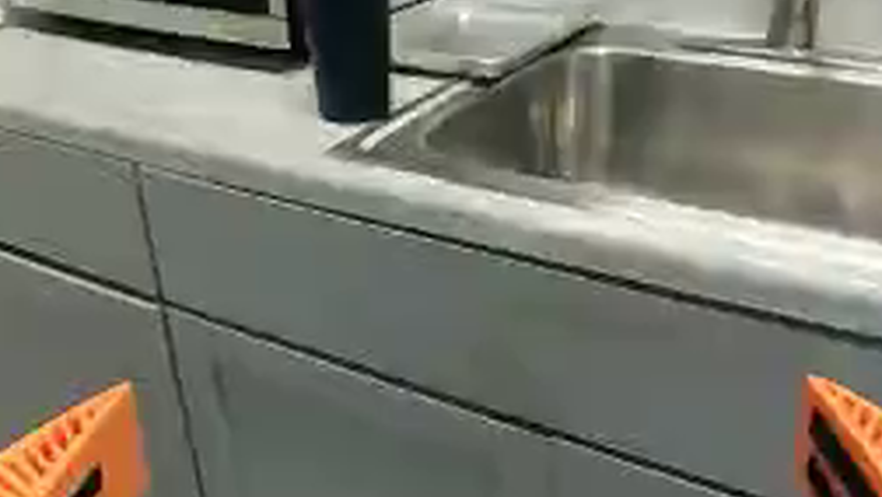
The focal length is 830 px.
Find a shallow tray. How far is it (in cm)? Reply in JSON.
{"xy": [491, 29], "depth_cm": 101.6}
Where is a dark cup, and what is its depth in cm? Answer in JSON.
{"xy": [351, 26], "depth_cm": 70.6}
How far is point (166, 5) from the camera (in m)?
0.90
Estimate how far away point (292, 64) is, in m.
0.91
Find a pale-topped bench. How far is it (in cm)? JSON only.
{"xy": [89, 78], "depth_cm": 87.6}
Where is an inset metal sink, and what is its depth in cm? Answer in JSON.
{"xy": [712, 141], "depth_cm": 94.1}
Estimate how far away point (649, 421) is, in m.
0.61
